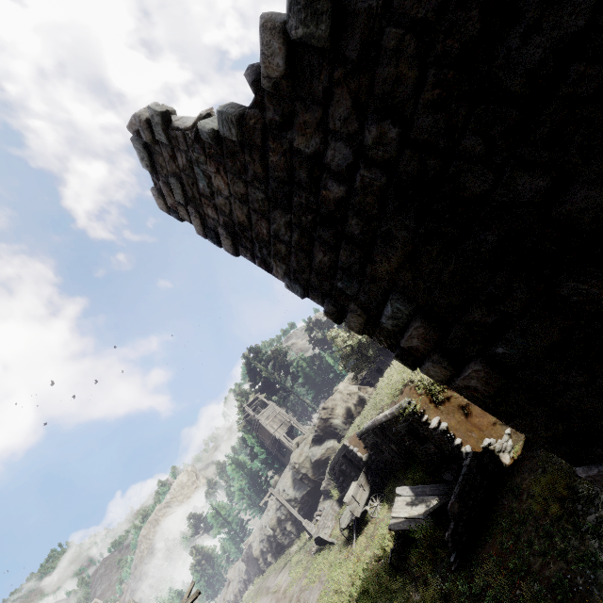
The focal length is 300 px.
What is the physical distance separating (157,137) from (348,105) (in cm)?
367

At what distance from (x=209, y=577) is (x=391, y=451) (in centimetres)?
7877

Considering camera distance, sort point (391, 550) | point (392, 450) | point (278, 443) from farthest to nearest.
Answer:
1. point (278, 443)
2. point (392, 450)
3. point (391, 550)

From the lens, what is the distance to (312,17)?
2.41 m

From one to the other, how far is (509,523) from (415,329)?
6864 mm

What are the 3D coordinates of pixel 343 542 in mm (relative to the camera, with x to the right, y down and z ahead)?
(2208, 12675, 15875)

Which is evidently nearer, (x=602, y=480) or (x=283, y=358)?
(x=602, y=480)

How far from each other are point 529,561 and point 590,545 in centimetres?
133

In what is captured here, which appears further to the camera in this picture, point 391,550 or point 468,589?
point 391,550

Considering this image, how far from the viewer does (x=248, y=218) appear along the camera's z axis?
4840 mm

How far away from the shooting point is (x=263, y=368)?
45156 millimetres

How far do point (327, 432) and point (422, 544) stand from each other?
790 inches

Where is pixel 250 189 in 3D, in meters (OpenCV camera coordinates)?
(-0.74, -1.62, 4.37)

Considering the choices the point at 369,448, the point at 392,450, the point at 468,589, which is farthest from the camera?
the point at 369,448

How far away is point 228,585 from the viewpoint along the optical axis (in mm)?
51781

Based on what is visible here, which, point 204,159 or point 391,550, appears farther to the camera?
point 391,550

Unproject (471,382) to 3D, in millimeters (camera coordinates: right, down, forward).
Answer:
(2179, 1032, 3863)

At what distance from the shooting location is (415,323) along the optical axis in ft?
12.6

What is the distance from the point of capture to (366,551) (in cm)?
1268

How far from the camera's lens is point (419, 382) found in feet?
34.6

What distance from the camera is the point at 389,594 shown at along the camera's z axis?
929cm

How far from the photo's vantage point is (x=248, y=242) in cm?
530

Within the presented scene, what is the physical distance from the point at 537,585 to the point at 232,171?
9056 millimetres
